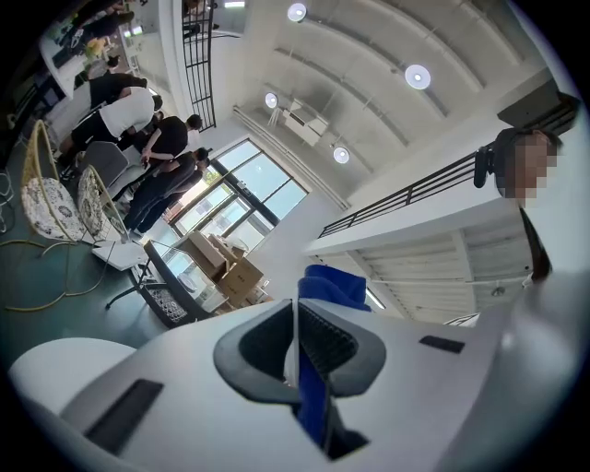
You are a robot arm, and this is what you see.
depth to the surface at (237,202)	4.5m
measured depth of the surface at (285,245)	4.4m
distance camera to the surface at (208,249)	2.3m
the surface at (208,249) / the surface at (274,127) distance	5.3m
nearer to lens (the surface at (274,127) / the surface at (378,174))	the surface at (378,174)
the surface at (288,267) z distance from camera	4.3m
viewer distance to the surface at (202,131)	4.1m
